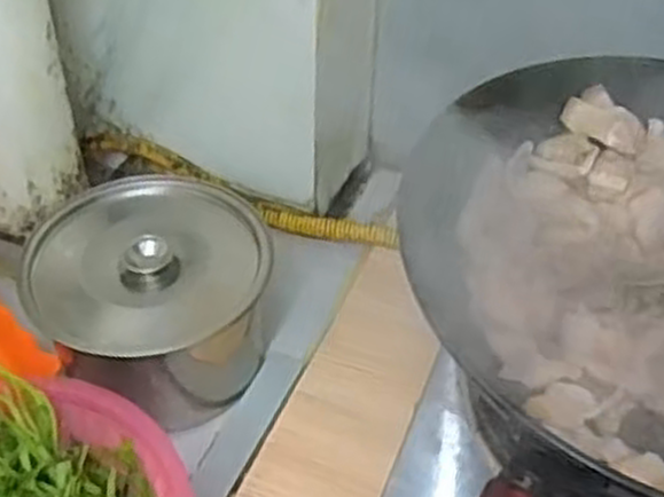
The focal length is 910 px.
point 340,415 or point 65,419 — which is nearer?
point 65,419

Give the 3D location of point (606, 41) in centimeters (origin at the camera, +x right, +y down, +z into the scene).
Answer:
(24.5, -18.5, 81.2)

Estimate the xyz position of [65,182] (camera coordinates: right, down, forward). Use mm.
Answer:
(-255, -63, 878)

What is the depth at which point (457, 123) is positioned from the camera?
1.939 ft

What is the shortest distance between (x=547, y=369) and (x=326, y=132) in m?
0.39

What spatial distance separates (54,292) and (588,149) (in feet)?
1.41

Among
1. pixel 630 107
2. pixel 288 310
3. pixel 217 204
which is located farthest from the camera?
pixel 288 310

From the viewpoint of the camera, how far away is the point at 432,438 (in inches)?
23.03

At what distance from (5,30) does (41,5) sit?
0.04 m

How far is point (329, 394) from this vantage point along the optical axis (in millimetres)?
802

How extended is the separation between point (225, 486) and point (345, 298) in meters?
0.22

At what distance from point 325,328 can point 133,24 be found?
34.4 cm

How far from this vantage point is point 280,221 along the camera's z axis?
0.94 meters

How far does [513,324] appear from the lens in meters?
0.58

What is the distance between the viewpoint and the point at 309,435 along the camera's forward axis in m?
0.78

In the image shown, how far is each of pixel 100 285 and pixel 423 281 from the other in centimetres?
30.3

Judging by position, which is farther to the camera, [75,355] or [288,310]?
[288,310]

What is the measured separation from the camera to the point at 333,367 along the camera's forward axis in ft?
2.68

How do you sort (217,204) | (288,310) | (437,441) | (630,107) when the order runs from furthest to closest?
1. (288,310)
2. (217,204)
3. (630,107)
4. (437,441)

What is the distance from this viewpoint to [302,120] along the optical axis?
34.01 inches

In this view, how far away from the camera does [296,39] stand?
0.81 meters

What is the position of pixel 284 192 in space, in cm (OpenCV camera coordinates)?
(-4.8, -5.7, 93.8)

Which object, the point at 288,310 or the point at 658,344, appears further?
the point at 288,310
